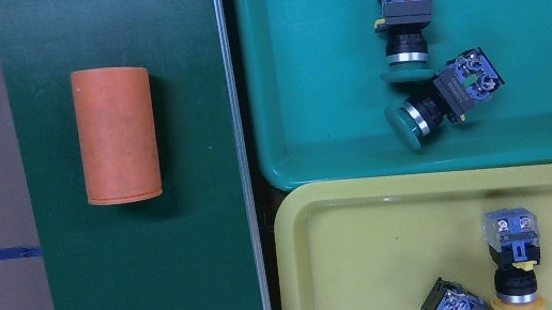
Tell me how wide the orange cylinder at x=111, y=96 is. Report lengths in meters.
around 0.045 m

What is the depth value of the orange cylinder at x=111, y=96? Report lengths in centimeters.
around 29.4 cm

